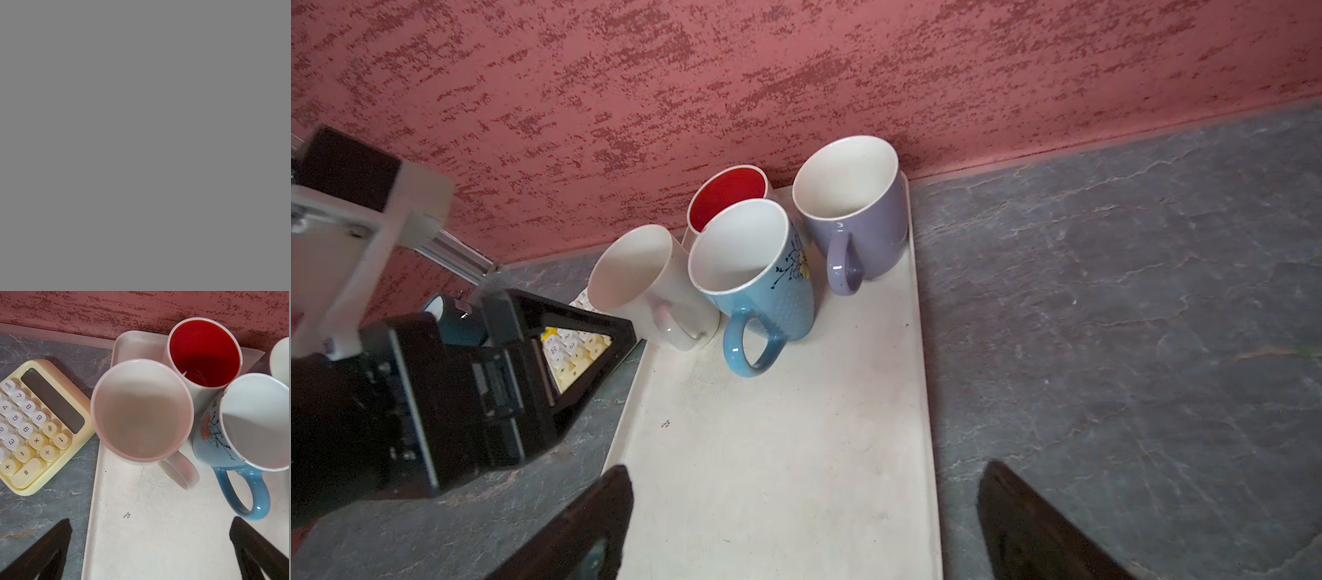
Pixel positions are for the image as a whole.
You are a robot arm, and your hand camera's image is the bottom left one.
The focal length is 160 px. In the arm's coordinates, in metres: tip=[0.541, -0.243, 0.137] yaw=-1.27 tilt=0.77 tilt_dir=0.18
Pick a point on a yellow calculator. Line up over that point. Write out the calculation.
Yellow calculator: pixel (24, 425)
Spot straight below the gripper: (138, 507)
Error right in the picture ~ -0.138 m
Error up in the picture ~ 0.089 m
Picture right, in the arm's axes = (cos(yaw), sin(yaw)) = (cos(-1.27), sin(-1.27)) = (0.296, -0.955)
Picture up, in the arm's axes = (-sin(yaw), cos(yaw)) = (0.955, 0.296)
Move = error right * picture right + error up * picture up = -0.138 * (0.296, -0.955) + 0.089 * (0.955, 0.296) = (0.044, 0.158) m
New position = tip + move = (0.541, -0.243) + (0.044, 0.158) = (0.585, -0.085) m
Distance to move = sqrt(0.044**2 + 0.158**2) = 0.164 m
Lined up already (within 0.02 m)? 0.164 >= 0.02, so no
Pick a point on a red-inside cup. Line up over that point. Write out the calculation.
Red-inside cup: pixel (203, 351)
Spot straight below the gripper: (138, 507)
Error right in the picture ~ 0.079 m
Error up in the picture ~ 0.182 m
Picture right, in the arm's axes = (cos(yaw), sin(yaw)) = (cos(-1.27), sin(-1.27)) = (0.296, -0.955)
Picture up, in the arm's axes = (-sin(yaw), cos(yaw)) = (0.955, 0.296)
Move = error right * picture right + error up * picture up = 0.079 * (0.296, -0.955) + 0.182 * (0.955, 0.296) = (0.197, -0.022) m
New position = tip + move = (0.541, -0.243) + (0.197, -0.022) = (0.738, -0.265) m
Distance to move = sqrt(0.197**2 + (-0.022)**2) = 0.198 m
Lined up already (within 0.02 m)? 0.198 >= 0.02, so no
